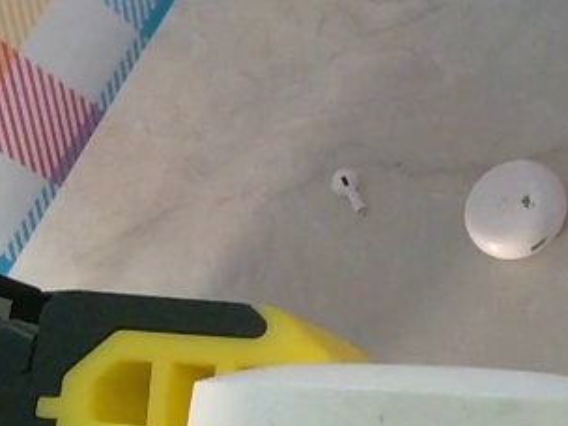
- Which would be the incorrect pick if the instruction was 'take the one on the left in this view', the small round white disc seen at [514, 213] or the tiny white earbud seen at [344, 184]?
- The small round white disc
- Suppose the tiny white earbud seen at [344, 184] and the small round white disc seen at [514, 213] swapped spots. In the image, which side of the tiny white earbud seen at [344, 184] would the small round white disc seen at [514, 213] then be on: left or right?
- Left
